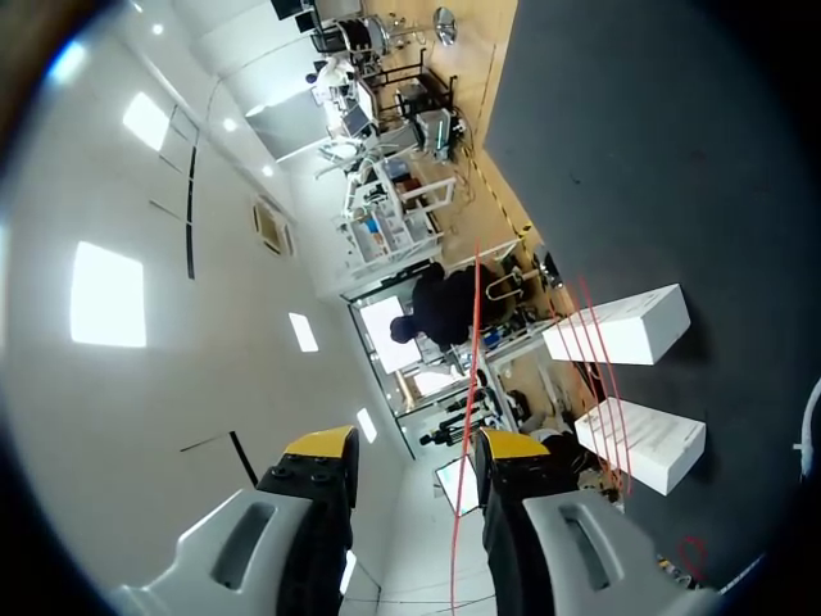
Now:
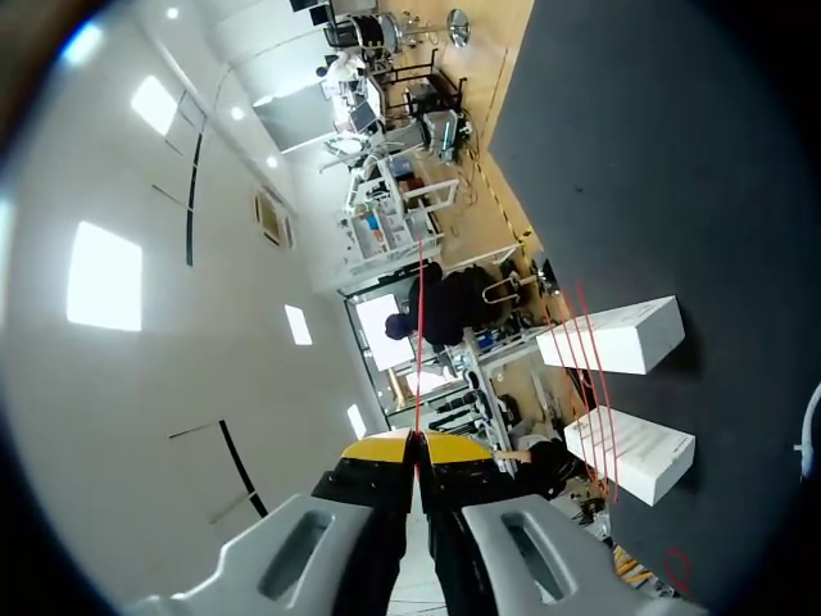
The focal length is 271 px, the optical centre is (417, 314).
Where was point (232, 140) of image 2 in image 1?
[226, 151]
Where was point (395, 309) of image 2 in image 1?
[400, 312]
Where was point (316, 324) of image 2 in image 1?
[321, 330]
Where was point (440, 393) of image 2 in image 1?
[449, 392]
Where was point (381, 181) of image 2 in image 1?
[378, 184]
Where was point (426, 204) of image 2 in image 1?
[424, 204]
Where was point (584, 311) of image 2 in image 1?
[588, 303]
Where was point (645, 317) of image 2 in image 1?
[651, 307]
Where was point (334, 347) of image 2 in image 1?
[340, 352]
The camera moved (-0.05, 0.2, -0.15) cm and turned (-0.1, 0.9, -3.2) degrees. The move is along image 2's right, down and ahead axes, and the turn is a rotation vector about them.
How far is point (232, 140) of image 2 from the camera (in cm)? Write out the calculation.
In image 1: (226, 151)
Lens distortion: too large to triangulate
Depth ≈ 243.5 cm
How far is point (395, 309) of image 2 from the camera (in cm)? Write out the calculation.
In image 1: (400, 312)
Lens distortion: small
Without the rotation = (400, 312) rotated by (0.1, -0.9, 3.2) degrees = (396, 310)
Parallax in x = 396 - 395 = 1 px, too small to triangulate
Depth ≈ 232.5 cm
